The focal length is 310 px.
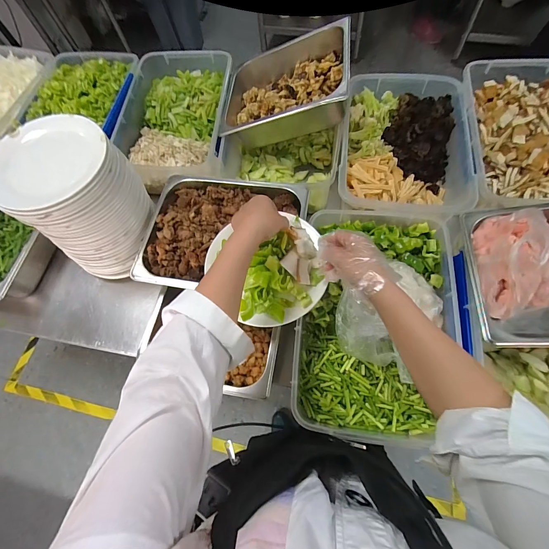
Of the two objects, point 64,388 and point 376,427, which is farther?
point 64,388

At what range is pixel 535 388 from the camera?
537 millimetres

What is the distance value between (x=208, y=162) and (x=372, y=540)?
2.380ft

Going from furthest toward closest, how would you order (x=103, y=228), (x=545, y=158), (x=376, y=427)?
(x=545, y=158), (x=103, y=228), (x=376, y=427)

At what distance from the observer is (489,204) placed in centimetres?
70.9

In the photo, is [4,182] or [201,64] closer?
[4,182]

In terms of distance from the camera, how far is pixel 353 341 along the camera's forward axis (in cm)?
49.0

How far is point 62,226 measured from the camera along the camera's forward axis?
0.563 metres

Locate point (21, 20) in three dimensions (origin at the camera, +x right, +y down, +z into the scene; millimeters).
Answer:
(-1451, -1456, 1758)

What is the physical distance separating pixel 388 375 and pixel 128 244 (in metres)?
0.602

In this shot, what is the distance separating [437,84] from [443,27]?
175.6 cm

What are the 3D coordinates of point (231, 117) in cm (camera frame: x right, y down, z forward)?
(-11.0, -40.6, 79.0)

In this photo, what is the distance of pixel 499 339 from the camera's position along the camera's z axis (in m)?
0.511

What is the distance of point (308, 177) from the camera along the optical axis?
816mm

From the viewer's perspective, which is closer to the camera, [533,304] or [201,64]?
[533,304]

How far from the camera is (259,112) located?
0.781 meters

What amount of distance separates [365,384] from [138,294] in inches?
21.91

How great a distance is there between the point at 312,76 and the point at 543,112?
0.546 meters

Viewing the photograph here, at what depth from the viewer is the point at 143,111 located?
90.8 cm

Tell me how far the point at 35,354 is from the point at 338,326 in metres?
1.788

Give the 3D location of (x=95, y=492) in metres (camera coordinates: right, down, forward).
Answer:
(-0.126, 0.154, 0.217)

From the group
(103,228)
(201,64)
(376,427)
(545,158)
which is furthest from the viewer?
(201,64)

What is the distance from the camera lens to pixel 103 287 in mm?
759
